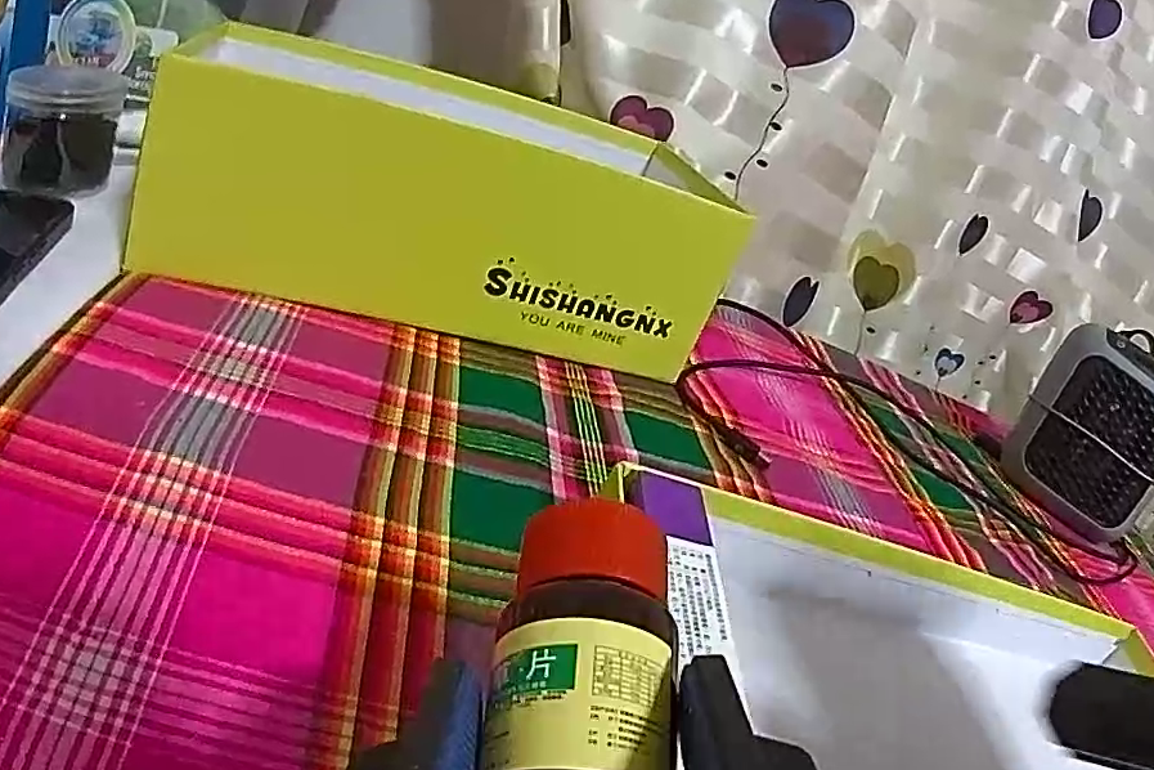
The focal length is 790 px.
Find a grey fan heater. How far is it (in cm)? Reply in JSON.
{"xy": [1105, 424], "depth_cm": 45.7}
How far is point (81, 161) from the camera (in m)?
0.331
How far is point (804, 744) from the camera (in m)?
0.222
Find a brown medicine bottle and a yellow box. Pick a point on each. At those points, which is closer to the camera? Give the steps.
Brown medicine bottle: pixel (577, 733), depth: about 10.7 cm
Yellow box: pixel (299, 169), depth: about 28.9 cm
Compare the depths: 10.7 < 28.9
Closer: brown medicine bottle
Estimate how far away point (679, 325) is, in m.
0.380
